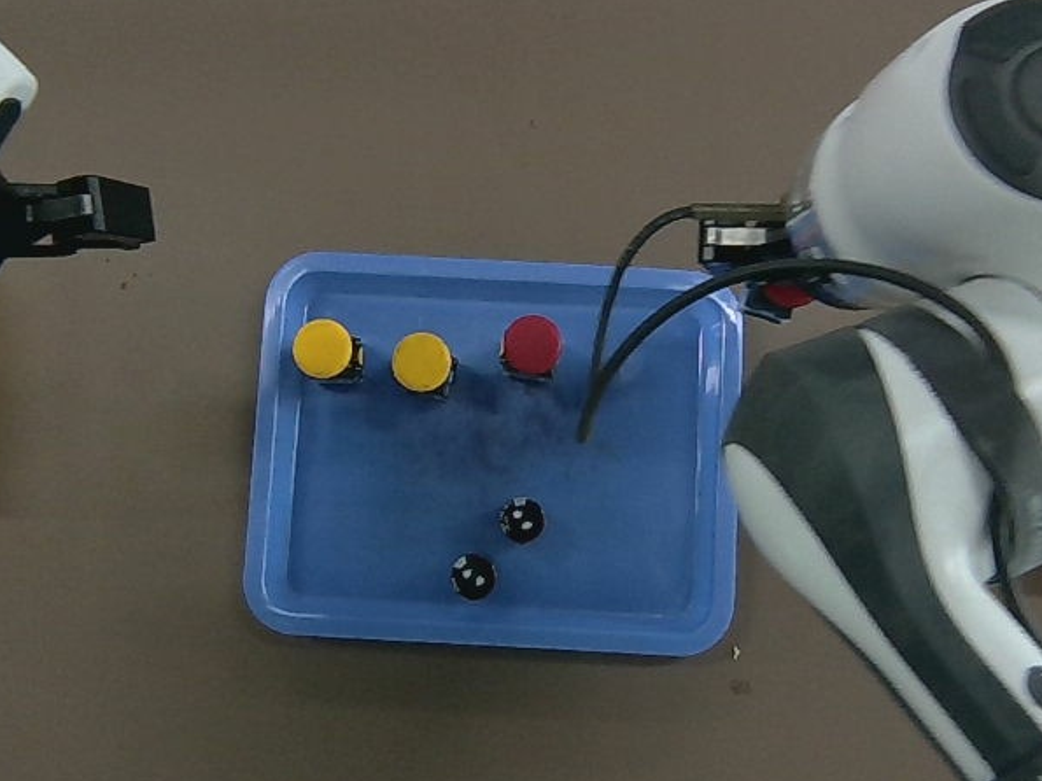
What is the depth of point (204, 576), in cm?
84.3
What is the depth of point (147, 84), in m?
0.884
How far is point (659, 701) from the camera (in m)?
0.837
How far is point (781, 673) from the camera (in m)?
0.838
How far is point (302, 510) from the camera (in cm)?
84.5
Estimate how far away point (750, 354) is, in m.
0.856
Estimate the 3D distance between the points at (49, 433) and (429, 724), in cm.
33.8
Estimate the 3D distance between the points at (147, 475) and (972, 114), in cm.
65.0
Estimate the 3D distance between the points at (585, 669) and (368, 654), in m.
0.152
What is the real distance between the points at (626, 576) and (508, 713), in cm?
12.5
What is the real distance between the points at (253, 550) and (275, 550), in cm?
1.8
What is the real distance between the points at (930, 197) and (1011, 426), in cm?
7.6
